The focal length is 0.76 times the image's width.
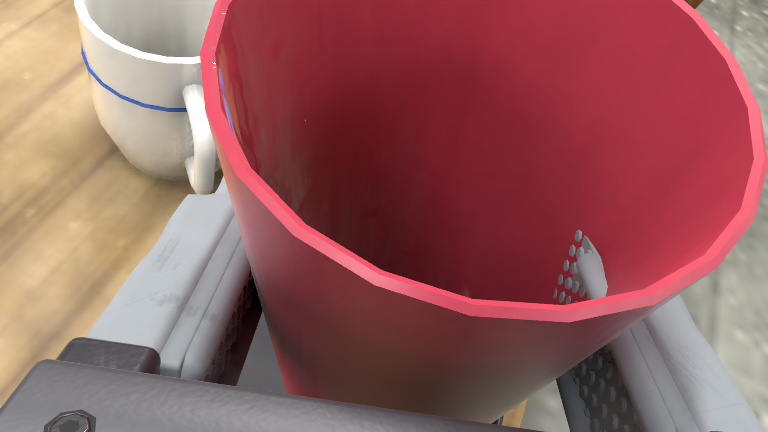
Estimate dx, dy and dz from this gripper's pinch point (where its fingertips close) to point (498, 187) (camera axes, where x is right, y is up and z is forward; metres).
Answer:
(0.022, 0.008, 0.003)

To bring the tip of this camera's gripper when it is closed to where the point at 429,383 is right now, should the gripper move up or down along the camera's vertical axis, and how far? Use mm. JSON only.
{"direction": "down", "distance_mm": 24}

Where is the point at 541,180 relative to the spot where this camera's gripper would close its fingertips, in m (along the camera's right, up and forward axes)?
(0.030, 0.009, -0.010)

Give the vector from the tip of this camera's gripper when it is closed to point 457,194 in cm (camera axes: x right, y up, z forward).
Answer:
(1.2, 0.6, 1.3)

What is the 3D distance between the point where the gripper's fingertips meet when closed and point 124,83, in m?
0.18

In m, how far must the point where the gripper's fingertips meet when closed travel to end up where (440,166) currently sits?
0.02

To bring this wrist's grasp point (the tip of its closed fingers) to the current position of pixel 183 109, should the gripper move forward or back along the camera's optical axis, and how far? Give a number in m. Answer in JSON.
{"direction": "forward", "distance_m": 0.124}

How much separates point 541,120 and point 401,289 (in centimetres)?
8.5

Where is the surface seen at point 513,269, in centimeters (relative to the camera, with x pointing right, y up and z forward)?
(3.6, -1.5, 16.4)

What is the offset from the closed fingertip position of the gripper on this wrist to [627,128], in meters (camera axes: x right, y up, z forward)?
(0.039, 0.017, -0.038)

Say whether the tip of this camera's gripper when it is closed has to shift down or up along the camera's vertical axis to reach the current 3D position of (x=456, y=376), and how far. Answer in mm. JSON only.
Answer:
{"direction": "down", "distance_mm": 22}

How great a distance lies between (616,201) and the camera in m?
0.12

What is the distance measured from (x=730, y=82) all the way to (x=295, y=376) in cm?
9.7

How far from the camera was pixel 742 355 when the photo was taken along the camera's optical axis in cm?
137.6

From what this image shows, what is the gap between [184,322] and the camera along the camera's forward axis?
8.8 centimetres

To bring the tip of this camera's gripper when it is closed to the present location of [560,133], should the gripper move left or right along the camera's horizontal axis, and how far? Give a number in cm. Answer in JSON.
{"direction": "right", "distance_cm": 3.1}

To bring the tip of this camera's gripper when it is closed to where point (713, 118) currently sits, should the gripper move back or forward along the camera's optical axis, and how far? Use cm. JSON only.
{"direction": "back", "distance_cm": 6.0}

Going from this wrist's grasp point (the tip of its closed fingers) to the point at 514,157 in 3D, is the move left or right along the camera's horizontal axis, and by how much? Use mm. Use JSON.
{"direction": "right", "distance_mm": 24}

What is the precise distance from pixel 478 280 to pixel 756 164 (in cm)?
10.8

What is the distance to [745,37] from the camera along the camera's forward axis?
225.6 centimetres
